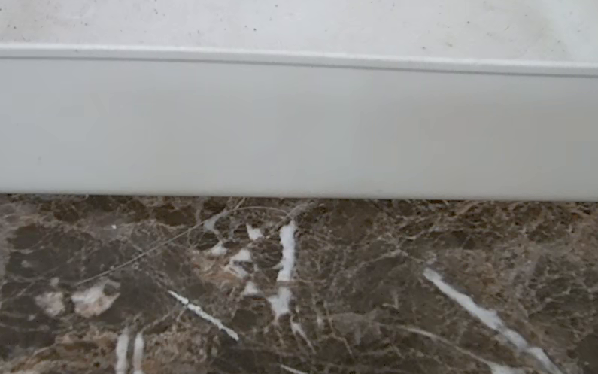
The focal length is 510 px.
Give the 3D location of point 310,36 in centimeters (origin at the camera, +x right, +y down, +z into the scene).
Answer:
(0.5, -7.4, 27.2)

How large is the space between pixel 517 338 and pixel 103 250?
15.4 cm

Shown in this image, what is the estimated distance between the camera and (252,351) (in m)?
0.170

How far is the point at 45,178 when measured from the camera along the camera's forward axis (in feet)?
0.577

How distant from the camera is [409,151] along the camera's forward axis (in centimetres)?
17.9

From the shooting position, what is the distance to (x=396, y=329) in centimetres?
18.3

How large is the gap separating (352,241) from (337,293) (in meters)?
0.023

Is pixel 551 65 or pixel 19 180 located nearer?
pixel 551 65

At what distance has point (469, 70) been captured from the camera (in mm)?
152

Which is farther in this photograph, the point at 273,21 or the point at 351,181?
the point at 273,21

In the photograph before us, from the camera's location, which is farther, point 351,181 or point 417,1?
point 417,1

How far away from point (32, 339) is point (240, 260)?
0.076m

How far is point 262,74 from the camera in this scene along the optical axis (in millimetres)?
147

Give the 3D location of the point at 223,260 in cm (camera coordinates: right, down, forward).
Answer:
(-2.9, 2.6, 18.9)

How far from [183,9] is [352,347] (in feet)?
0.629

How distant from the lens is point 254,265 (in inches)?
7.47

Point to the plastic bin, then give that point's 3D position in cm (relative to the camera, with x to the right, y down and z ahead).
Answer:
(273, 123), at (-0.9, -1.9, 16.3)

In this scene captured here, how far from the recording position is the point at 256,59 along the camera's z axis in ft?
0.469
